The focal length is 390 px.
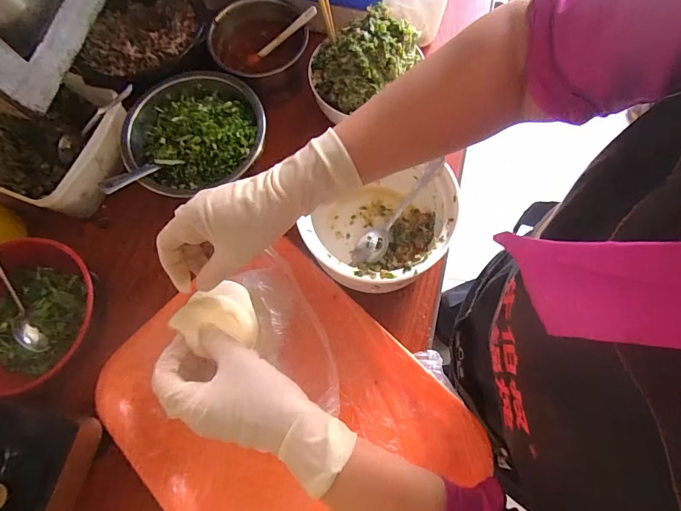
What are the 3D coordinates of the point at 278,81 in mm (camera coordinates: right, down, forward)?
(-89, -250, 552)

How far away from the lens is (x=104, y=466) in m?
0.474

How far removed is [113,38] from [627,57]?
2.036 feet

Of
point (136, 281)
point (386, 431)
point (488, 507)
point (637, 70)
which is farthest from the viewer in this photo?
point (136, 281)

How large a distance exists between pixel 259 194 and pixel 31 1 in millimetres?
242

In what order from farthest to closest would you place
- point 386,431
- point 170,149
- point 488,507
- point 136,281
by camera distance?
point 136,281 → point 170,149 → point 386,431 → point 488,507

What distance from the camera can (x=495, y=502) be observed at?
28.2cm

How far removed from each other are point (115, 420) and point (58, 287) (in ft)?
0.580

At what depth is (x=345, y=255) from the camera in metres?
0.504

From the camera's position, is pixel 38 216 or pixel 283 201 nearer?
pixel 283 201

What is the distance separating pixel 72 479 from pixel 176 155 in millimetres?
363

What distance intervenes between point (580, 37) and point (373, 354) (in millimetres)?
353

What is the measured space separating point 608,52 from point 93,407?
577mm

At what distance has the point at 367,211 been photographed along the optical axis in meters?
0.516

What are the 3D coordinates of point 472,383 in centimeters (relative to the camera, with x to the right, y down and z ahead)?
(15.8, 15.3, 46.6)

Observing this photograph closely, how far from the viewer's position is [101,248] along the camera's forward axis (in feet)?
1.750

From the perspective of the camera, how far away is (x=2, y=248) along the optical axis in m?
0.443

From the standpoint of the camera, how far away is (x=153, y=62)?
520mm

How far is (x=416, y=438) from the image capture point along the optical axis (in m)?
0.427

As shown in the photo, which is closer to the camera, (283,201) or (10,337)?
(283,201)

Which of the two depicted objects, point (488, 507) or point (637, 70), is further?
point (488, 507)

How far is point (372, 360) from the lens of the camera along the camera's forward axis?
45.5 cm

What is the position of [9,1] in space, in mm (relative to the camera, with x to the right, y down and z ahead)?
(-253, -194, 297)
